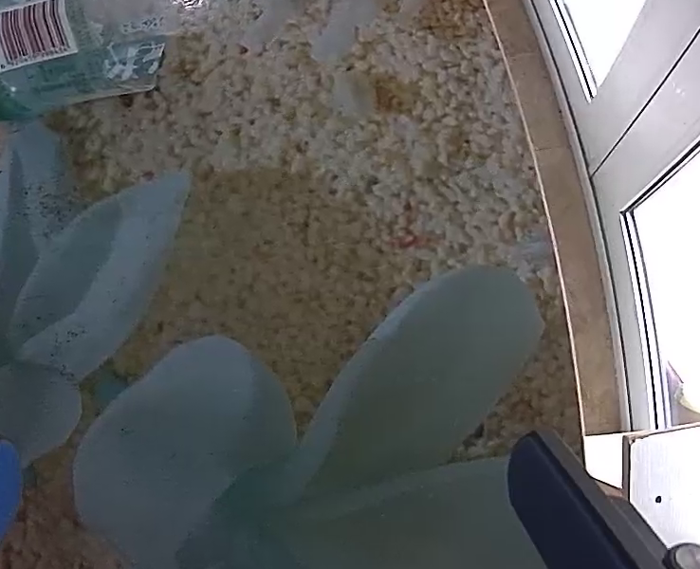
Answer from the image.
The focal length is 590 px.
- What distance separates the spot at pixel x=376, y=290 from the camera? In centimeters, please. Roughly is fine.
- 19 cm.
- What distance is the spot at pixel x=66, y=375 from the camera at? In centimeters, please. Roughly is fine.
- 20 cm.
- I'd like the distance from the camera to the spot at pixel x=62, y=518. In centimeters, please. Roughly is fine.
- 19 cm.
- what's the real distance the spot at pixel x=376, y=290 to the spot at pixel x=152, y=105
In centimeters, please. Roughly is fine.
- 11 cm.
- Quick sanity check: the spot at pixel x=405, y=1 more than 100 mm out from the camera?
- Yes.
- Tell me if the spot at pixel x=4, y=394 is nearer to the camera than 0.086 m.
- No.
